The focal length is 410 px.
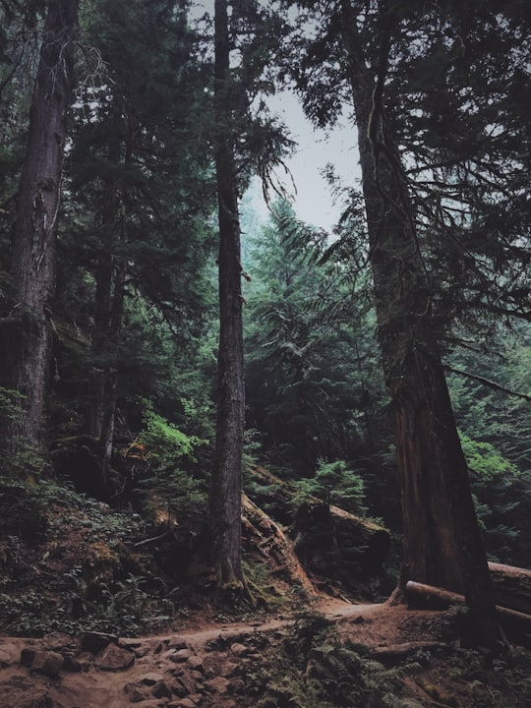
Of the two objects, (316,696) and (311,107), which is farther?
(311,107)

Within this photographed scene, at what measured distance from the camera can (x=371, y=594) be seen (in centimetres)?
1103

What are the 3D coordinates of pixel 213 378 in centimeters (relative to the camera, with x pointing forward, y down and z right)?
(1725, 102, -219)

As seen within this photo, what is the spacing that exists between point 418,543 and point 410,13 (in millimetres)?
6641

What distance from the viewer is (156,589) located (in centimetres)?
650

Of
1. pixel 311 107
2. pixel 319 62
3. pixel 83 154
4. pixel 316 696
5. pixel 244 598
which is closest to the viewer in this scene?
pixel 316 696

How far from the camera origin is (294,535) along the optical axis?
11.4m

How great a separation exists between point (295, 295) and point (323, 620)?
1470 cm

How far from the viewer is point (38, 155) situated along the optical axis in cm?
864

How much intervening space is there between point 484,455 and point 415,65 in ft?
52.7

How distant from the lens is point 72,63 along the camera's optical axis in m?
9.41

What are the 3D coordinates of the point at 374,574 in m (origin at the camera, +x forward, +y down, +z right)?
(11.73, 6.37, 3.14)

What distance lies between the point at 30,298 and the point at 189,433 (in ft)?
20.4

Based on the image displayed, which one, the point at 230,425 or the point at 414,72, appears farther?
the point at 230,425

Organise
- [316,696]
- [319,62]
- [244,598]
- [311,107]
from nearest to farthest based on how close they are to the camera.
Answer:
[316,696], [319,62], [311,107], [244,598]

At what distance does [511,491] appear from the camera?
17609mm

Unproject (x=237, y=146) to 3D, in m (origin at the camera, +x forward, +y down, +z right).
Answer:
(8.93, -4.57, -0.62)

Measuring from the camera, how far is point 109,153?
12453 millimetres

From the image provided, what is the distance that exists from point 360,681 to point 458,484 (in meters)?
2.31

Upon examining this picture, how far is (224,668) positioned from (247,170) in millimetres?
9055

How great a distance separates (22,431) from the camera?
281 inches

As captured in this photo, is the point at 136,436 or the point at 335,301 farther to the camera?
the point at 136,436

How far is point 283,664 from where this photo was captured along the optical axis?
4223 millimetres
